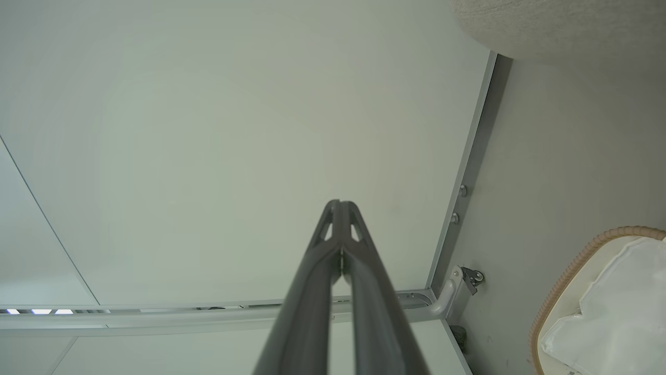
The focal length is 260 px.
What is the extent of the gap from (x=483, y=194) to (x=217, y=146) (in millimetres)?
734

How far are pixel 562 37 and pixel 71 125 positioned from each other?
34.87 inches

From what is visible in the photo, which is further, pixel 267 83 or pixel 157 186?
pixel 157 186

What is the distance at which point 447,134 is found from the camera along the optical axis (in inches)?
26.05

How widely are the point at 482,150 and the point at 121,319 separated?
1204 mm

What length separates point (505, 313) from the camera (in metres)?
0.64

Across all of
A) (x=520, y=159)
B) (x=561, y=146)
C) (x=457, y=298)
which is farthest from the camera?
(x=457, y=298)

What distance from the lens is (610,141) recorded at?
0.40m

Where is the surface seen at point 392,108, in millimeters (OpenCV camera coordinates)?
(145, -191, 621)

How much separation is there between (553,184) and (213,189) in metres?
0.79

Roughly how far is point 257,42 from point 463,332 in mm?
1017

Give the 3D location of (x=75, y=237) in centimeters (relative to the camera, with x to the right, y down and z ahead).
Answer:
(-74.6, 14.8, 70.5)

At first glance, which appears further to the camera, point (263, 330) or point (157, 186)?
point (263, 330)

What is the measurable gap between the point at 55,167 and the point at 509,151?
113.6cm

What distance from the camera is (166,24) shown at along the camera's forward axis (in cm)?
50.5

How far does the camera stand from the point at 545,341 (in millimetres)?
376

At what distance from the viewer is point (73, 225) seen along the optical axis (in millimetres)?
684

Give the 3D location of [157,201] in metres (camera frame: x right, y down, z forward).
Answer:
(-0.475, 0.041, 0.680)

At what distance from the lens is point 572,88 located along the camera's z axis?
458 mm

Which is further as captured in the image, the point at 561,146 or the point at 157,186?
the point at 157,186

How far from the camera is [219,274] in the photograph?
0.82 meters

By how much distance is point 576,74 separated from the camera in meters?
0.45

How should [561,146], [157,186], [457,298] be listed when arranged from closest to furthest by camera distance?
[561,146]
[157,186]
[457,298]
